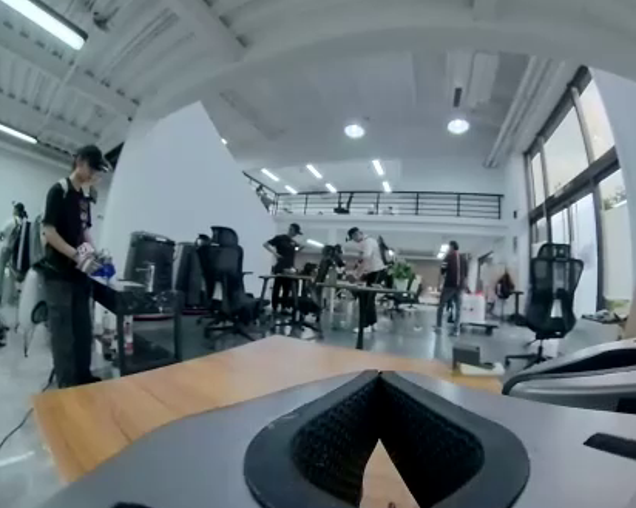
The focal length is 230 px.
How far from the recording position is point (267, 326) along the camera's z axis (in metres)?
3.14

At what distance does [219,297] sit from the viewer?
7.039 feet

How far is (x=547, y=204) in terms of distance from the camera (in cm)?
322.0

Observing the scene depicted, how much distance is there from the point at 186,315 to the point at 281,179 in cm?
572.6

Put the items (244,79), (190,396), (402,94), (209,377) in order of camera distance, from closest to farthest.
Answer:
(190,396)
(209,377)
(244,79)
(402,94)

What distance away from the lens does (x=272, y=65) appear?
1666mm

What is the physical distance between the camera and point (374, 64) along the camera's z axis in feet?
12.77

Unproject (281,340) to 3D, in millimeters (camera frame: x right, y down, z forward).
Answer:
(-184, 415, 1112)

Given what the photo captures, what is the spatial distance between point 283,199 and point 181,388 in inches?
297.25

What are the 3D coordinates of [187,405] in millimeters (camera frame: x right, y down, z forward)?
(-316, 340, 473)

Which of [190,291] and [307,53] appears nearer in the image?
[307,53]

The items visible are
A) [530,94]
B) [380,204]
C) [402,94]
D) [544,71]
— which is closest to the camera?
[544,71]

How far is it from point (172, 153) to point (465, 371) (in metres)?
4.06

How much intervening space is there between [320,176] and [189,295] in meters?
5.46

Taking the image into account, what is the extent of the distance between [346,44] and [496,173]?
627.1cm

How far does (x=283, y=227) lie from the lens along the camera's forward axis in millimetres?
7188

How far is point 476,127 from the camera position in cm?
472.3

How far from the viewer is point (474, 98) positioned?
12.933 ft

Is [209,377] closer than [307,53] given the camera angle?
Yes

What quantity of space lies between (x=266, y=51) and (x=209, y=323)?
2.72 metres

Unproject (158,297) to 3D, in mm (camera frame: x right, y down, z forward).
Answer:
(-1098, 284, 1505)

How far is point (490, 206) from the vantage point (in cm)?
524.1

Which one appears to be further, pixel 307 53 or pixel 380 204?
pixel 380 204
